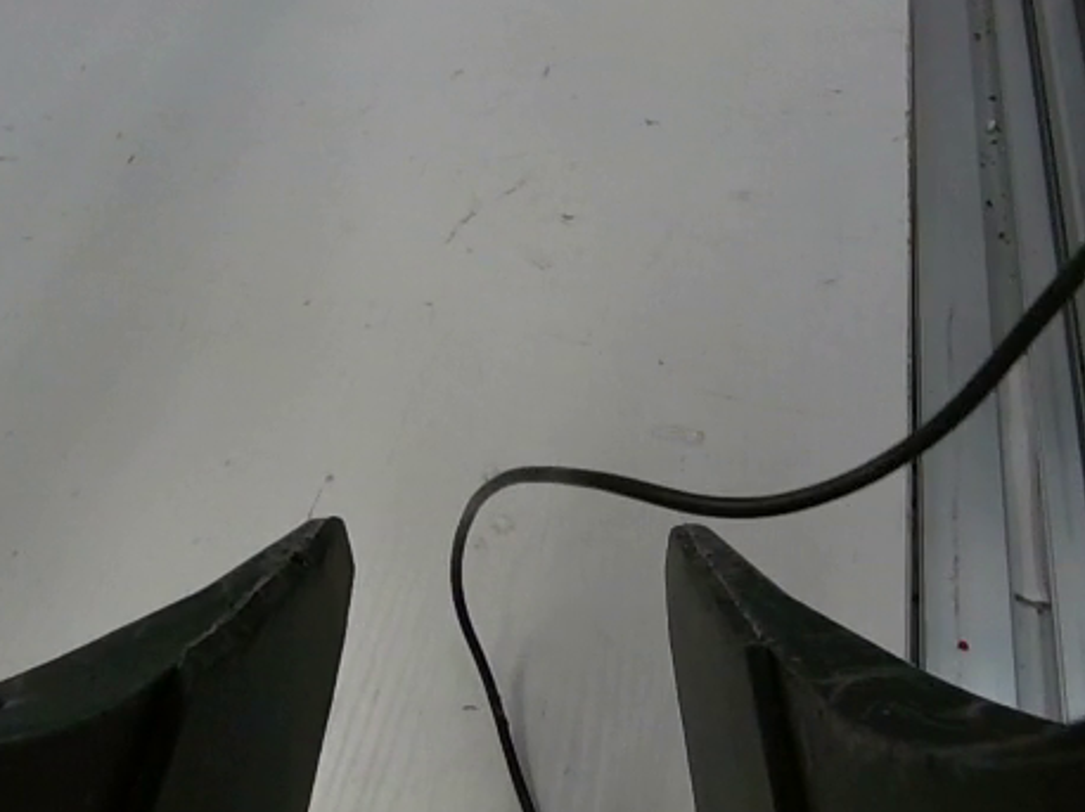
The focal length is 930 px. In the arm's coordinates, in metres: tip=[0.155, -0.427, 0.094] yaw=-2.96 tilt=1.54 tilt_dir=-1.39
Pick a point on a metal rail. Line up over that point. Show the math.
Metal rail: pixel (970, 290)
Spot straight below the gripper: (583, 720)
Error right in the picture ≈ 0.117 m
Error up in the picture ≈ 0.122 m
Picture right, in the arm's axes = (cos(yaw), sin(yaw)) = (cos(-2.96), sin(-2.96)) = (-0.984, -0.181)
Picture up, in the arm's axes = (-sin(yaw), cos(yaw)) = (0.181, -0.984)
Move = error right × picture right + error up × picture up = 0.117 × (-0.984, -0.181) + 0.122 × (0.181, -0.984) = (-0.093, -0.141) m
New position = tip + move = (0.155, -0.427) + (-0.093, -0.141) = (0.062, -0.568) m
Distance to move = √((-0.093)² + (-0.141)²) = 0.169 m
Lined up to begin with (within 0.02 m)? 0.169 ≥ 0.02, so no
